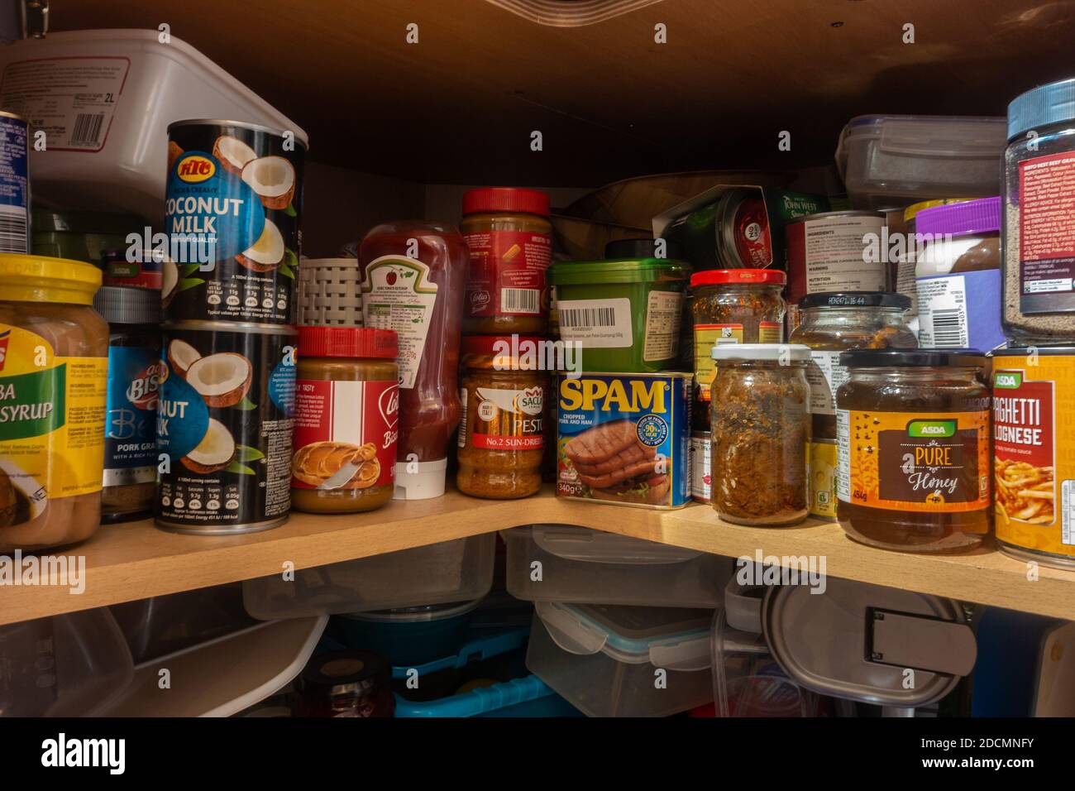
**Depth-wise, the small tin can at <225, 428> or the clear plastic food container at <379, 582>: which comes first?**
The small tin can.

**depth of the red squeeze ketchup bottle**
Approx. 60.9 cm.

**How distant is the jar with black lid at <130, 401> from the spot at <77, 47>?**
Approx. 20.8 cm.

